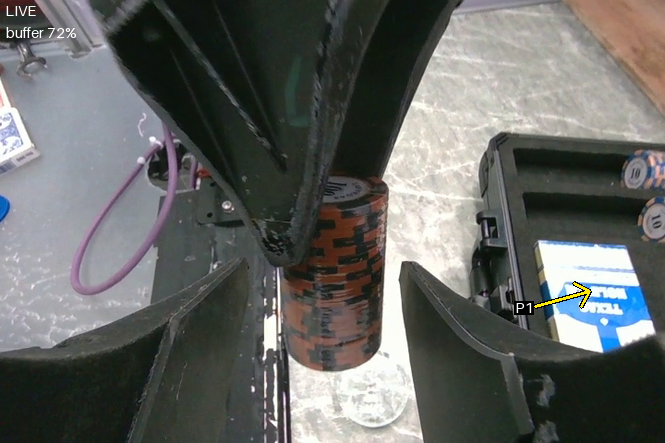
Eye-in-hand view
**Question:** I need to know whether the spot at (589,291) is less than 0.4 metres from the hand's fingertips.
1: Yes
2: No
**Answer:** 1

